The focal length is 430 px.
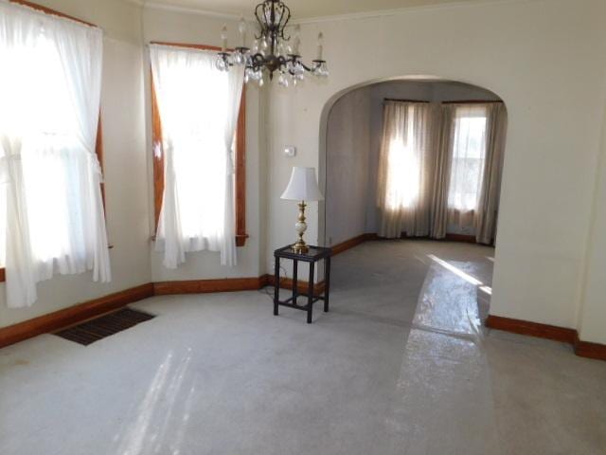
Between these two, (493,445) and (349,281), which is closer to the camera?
(493,445)

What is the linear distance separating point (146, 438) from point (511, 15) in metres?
3.99

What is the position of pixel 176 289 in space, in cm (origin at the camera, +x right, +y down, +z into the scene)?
(-132, 65, 455)

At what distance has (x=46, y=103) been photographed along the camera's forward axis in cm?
332

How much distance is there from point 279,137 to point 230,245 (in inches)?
49.6

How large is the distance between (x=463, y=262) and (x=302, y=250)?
130 inches

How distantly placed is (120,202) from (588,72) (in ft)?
13.4

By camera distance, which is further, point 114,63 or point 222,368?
point 114,63

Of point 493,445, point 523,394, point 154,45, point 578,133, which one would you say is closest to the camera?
point 493,445

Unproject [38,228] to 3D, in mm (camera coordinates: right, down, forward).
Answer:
(-2032, 11, 3336)

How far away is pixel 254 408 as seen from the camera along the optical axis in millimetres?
2562

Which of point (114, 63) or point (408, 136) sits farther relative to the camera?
point (408, 136)

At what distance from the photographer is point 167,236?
425 cm

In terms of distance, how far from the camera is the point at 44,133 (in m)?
3.32

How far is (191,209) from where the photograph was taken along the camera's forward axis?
4.35m

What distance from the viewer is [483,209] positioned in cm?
745

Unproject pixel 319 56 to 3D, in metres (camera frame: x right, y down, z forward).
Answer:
(0.10, -1.03, 2.61)

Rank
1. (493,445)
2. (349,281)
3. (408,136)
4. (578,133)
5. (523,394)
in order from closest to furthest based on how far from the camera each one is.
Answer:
(493,445), (523,394), (578,133), (349,281), (408,136)

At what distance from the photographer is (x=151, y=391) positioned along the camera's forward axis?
270 cm

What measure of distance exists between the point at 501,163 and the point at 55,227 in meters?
6.61

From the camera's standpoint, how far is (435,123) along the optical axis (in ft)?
25.0

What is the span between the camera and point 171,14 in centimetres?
411

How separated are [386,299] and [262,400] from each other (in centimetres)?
227
